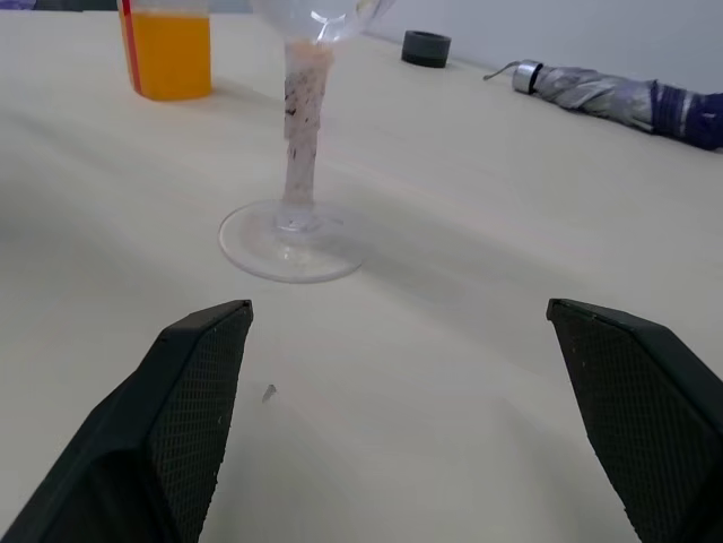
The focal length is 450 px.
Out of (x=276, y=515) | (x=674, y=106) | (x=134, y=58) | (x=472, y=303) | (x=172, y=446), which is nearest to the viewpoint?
(x=172, y=446)

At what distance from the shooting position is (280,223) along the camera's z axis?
20.5 centimetres

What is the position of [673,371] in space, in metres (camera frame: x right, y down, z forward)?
(0.047, 0.015, 0.066)

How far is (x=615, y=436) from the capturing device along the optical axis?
77mm

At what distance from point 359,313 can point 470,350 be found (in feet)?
0.137

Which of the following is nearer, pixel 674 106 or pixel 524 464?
pixel 524 464

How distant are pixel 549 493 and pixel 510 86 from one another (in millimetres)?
582

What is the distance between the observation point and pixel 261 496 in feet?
0.338

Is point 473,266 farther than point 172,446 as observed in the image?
Yes

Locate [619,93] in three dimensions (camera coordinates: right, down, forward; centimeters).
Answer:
(28.4, -19.4, 47.3)

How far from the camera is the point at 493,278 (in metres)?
0.197

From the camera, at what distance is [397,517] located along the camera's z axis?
103mm

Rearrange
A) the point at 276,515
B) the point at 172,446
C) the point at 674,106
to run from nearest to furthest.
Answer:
the point at 172,446 → the point at 276,515 → the point at 674,106

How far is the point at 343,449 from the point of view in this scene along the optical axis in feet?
0.384

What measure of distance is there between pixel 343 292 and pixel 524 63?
496 mm

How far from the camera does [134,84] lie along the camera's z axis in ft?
1.117

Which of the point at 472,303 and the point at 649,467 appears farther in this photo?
the point at 472,303

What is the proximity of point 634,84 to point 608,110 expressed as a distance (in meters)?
0.035

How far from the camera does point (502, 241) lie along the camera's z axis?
0.743 ft

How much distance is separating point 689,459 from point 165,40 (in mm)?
377

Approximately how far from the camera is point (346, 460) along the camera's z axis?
11.4 cm

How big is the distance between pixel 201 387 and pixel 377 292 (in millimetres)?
112

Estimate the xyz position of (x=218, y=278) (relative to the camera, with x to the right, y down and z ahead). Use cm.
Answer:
(-5.4, 0.2, 17.4)
